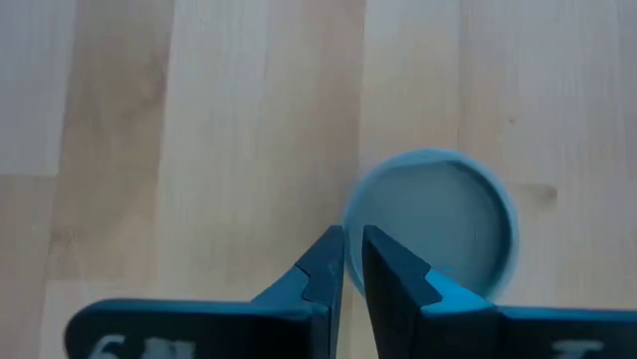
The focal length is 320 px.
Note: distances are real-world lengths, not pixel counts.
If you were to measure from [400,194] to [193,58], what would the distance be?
4.66 inches

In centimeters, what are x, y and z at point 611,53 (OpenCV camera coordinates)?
(14.2, -6.3, 15.6)

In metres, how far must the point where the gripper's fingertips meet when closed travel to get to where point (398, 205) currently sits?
0.040

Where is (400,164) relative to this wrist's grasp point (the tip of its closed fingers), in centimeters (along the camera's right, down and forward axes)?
(2.5, -2.7, 3.1)

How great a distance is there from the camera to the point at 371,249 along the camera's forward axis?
0.293ft

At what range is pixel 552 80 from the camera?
15.5 cm

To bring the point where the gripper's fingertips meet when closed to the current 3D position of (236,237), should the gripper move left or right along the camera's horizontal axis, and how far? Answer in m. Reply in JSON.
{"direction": "left", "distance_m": 0.049}

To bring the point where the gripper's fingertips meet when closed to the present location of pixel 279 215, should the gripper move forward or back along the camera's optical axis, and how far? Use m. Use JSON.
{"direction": "forward", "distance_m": 0.041}

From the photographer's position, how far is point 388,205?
0.461ft

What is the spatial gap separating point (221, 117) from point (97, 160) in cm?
6.3

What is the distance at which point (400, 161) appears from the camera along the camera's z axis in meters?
0.143

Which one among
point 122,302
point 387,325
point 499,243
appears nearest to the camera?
point 122,302

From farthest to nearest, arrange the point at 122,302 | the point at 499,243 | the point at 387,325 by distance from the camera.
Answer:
the point at 499,243 → the point at 387,325 → the point at 122,302

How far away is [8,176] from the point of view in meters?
0.152

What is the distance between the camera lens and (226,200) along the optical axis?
0.151 meters

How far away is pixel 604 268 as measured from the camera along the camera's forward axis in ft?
0.484

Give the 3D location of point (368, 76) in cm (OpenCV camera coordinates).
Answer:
(2.3, -5.1, 15.6)

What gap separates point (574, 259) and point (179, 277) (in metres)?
0.183

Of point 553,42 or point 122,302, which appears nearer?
point 122,302

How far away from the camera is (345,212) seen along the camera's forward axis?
5.57 inches

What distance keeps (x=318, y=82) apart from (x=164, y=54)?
0.077 meters

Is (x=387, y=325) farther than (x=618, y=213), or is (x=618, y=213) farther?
(x=618, y=213)

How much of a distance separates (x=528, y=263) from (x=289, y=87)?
0.139 m

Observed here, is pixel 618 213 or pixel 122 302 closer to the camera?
pixel 122 302

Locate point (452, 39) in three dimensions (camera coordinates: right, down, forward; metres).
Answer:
(0.064, -0.070, 0.157)

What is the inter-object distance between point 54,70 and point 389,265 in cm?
18.3

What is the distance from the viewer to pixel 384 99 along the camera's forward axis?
0.507 feet
